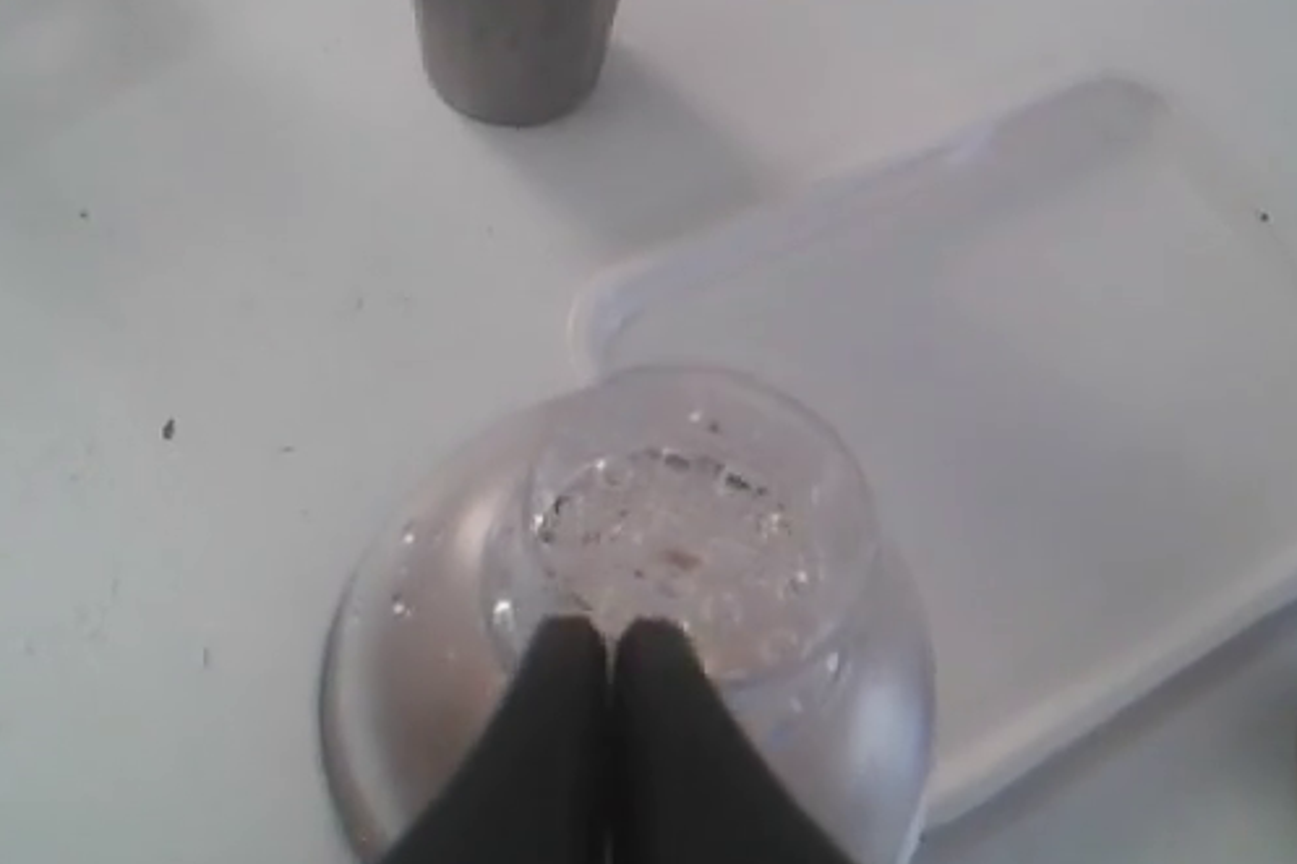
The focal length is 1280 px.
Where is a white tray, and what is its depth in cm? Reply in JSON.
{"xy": [1126, 432], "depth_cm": 38.1}
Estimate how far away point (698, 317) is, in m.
0.388
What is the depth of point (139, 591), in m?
0.339
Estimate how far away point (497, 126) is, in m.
0.419
